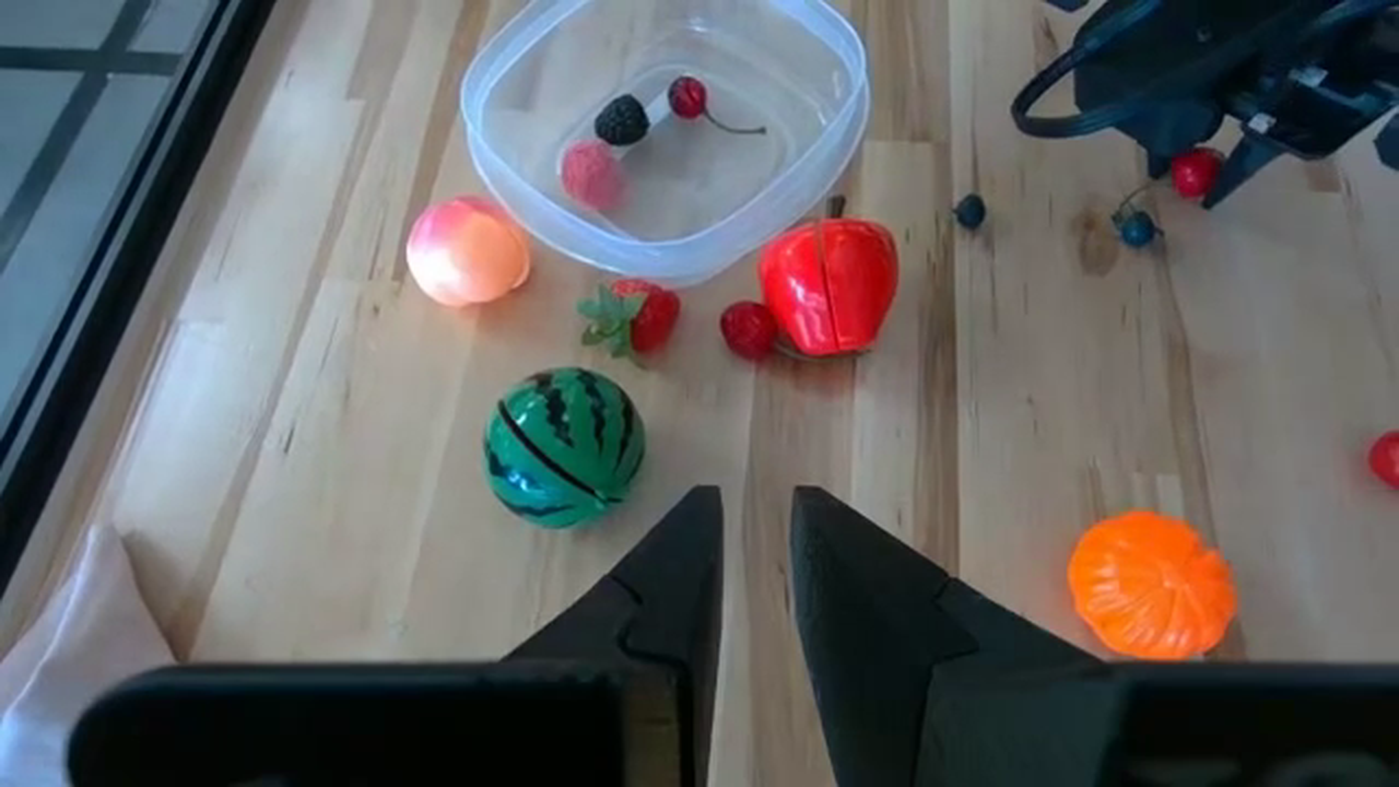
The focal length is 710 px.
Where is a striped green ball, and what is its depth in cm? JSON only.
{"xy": [565, 433], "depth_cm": 25.1}
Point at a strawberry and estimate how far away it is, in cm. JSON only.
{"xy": [635, 313], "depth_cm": 30.4}
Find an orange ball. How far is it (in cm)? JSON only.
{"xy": [468, 243], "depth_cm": 30.9}
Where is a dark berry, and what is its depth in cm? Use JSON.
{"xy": [624, 123], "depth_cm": 35.3}
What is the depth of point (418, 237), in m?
0.313
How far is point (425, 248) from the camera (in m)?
0.310
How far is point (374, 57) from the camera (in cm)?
41.0
